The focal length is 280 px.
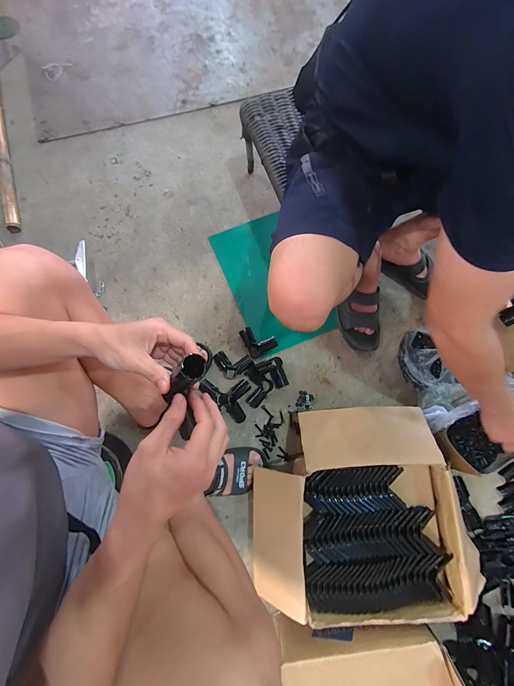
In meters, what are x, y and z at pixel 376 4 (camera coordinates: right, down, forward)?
(0.159, -0.453, 0.368)

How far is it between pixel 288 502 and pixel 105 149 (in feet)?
3.712

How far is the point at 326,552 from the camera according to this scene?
565 mm

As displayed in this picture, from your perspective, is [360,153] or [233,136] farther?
[233,136]

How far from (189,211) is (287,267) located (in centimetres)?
58.8

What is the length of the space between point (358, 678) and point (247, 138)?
1.224 m

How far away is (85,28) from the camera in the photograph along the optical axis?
94.9cm

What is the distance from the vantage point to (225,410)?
736 millimetres

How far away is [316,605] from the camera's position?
54.5 centimetres

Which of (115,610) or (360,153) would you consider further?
(360,153)

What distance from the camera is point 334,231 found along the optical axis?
1.360 feet

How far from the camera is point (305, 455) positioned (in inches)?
23.66

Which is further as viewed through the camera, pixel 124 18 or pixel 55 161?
pixel 124 18

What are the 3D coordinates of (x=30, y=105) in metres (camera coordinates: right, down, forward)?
(-0.736, -0.771, 0.893)

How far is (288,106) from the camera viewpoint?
0.687m

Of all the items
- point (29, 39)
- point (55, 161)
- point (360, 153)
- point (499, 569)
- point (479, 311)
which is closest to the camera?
point (479, 311)

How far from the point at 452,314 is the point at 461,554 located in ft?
1.651

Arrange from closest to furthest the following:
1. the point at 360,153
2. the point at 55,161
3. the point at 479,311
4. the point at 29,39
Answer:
the point at 479,311, the point at 360,153, the point at 55,161, the point at 29,39

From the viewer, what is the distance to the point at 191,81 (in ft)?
3.056

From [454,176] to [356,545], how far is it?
66.6cm

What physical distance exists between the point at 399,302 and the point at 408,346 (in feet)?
0.489

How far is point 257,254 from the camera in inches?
31.25

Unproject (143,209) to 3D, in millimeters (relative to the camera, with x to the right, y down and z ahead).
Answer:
(-346, -407, 837)
